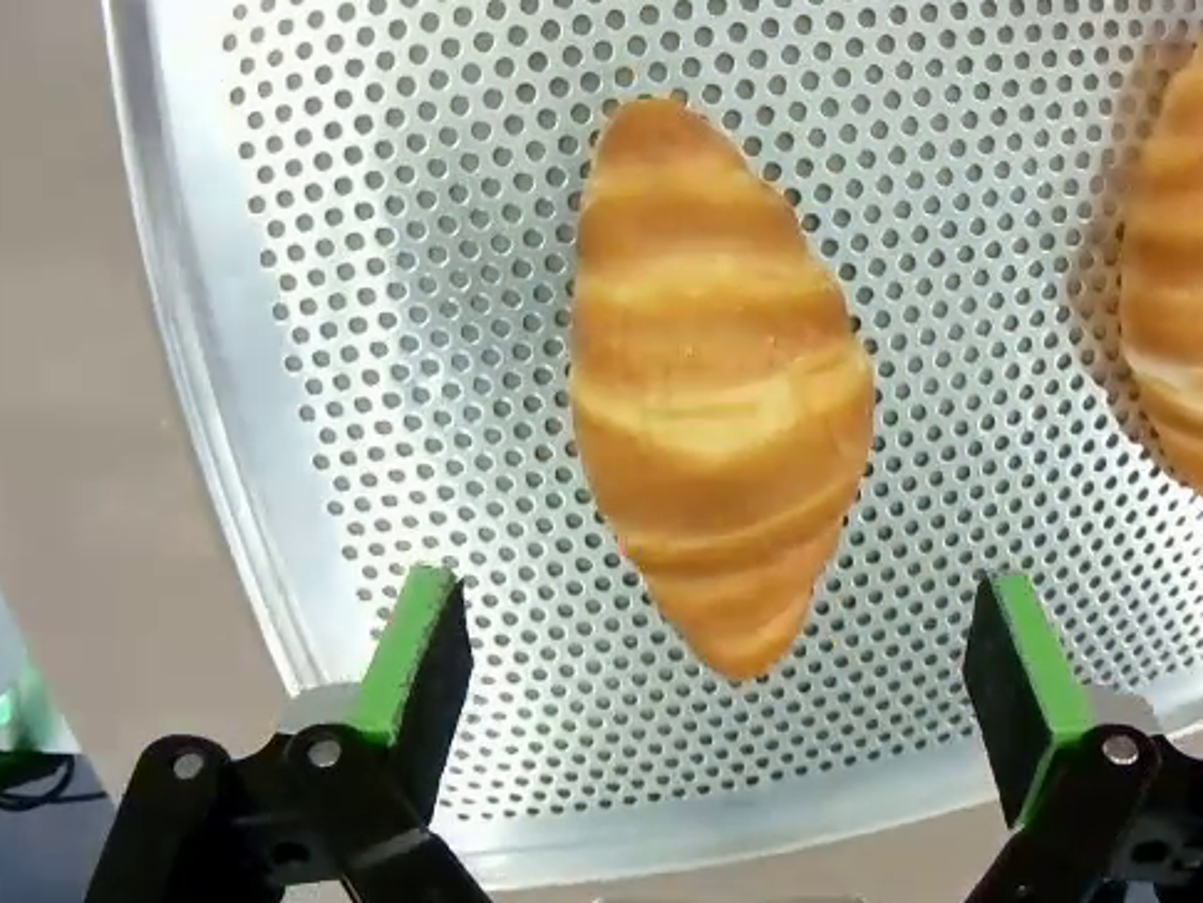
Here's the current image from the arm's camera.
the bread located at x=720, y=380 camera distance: 7 inches
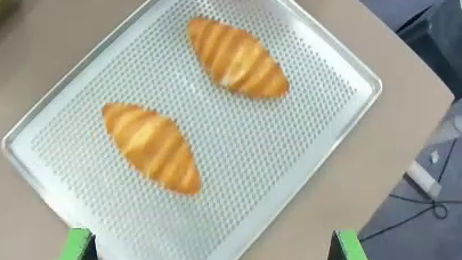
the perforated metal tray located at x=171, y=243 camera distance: 19 inches
